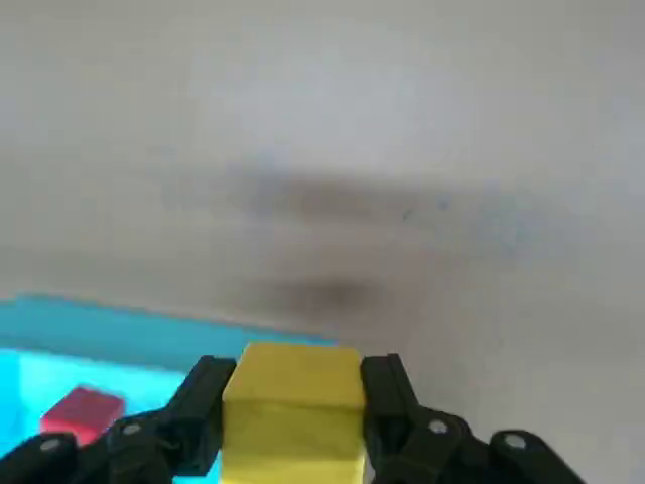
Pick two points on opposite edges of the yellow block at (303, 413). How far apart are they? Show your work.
True size ≈ 4.1 cm
Edges: (224, 413), (362, 413)
Size in pixels = 362 - 224 = 138 px
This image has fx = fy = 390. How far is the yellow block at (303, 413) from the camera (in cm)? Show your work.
Depth = focal length × true size / size in pixels = 390 × 4.1 / 138 = 11.6 cm
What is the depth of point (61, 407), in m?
0.343
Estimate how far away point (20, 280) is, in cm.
35.2
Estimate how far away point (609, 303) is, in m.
0.341
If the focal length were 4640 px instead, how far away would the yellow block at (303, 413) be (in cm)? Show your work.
Depth = focal length × true size / size in pixels = 4640 × 4.1 / 138 = 137.9 cm
